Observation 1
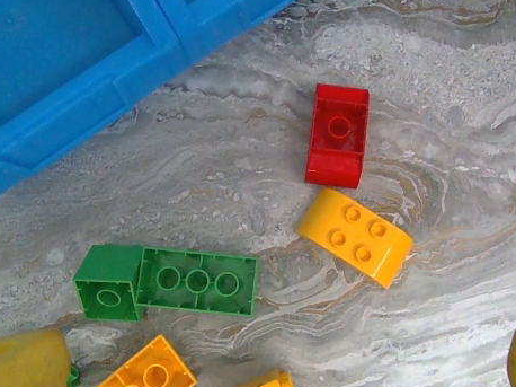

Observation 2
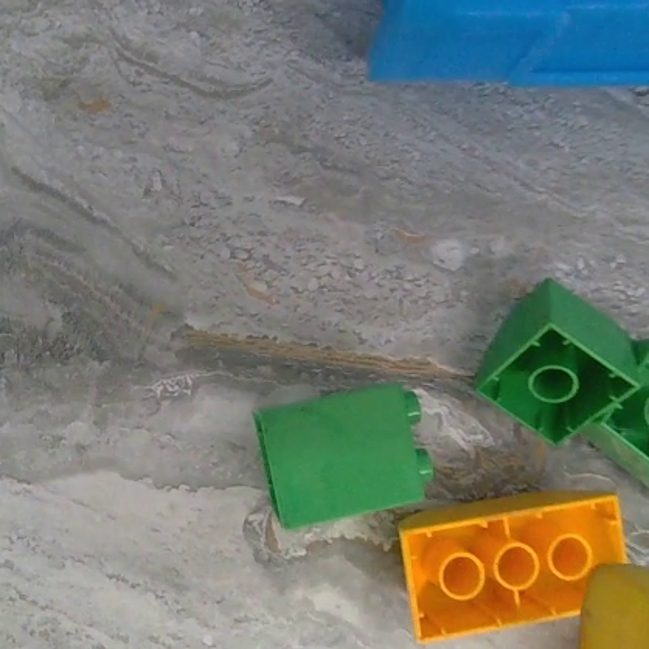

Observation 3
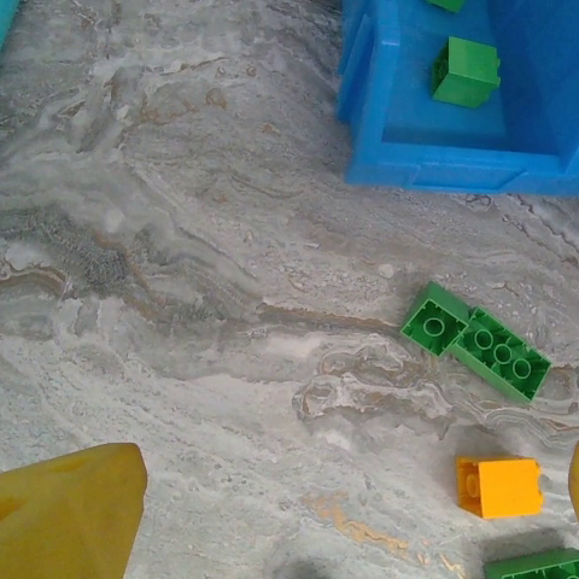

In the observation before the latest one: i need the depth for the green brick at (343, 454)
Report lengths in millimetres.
Roughly 157 mm from the viewpoint.
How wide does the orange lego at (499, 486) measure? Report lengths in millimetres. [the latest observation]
Best guess: 32 mm.
